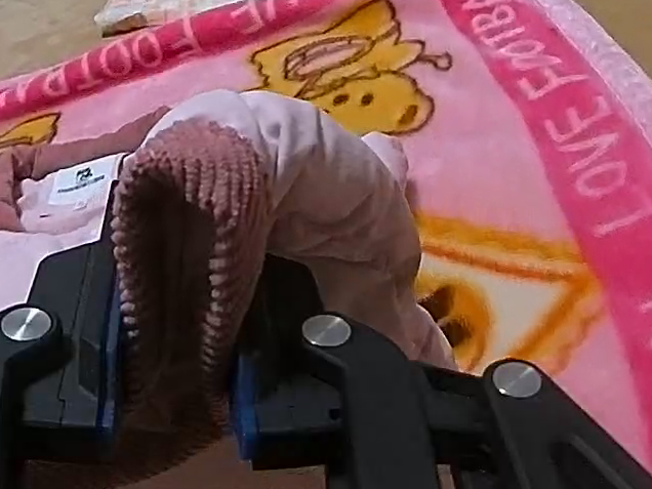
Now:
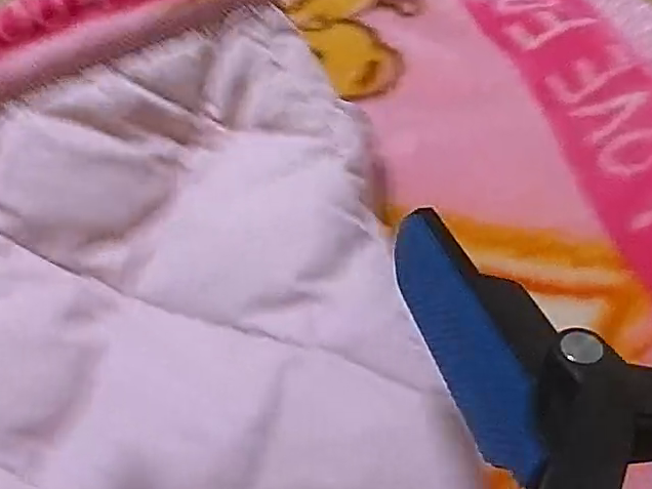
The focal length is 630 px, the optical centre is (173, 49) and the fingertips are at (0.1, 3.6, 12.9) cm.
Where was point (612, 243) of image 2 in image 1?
[576, 244]
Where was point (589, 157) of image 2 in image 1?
[568, 181]
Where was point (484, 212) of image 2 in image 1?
[482, 218]
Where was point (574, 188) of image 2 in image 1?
[553, 203]
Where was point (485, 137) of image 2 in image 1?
[490, 164]
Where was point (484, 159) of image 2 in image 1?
[487, 180]
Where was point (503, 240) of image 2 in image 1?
[494, 238]
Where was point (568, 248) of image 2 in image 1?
[542, 246]
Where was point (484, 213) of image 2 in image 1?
[482, 219]
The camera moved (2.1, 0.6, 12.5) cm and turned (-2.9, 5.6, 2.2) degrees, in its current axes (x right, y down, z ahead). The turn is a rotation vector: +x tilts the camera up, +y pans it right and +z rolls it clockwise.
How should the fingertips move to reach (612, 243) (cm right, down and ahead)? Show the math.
Match in image 1: (576, 244)
Lens distortion: large, but it mostly cancels out here
With the camera's turn undone = (576, 244) rotated by (2.9, -5.6, -2.2) degrees = (496, 187)
Shift in x = 496 - 612 = -116 px
Pixels from centre = 496 - 173 = 323 px
Depth = (focal length · move right - pixels from centre · move ahead) / shift = (630 · 2.1 - 323 · 12.5) / (-116) = (1323 - 4037.5) / (-116) = -2714.5 / (-116) = 23.4 cm
Right of the camera ≈ 20.7 cm
Down from the camera ≈ 9.2 cm
Offset = (right, down, depth) - fingertips = (20.7, 9.2, 23.4) - (0.1, 3.6, 12.9) = (20.6, 5.6, 10.5) cm
Between the fingers? no
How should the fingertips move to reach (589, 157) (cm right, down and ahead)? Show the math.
Match in image 1: (568, 181)
Lens distortion: too large to triangulate
Depth ≈ 27.9 cm
Right of the camera ≈ 22.2 cm
Down from the camera ≈ 5.7 cm
Offset = (right, down, depth) - fingertips = (22.2, 5.7, 27.9) - (0.1, 3.6, 12.9) = (22.1, 2.1, 15.0) cm
Between the fingers? no
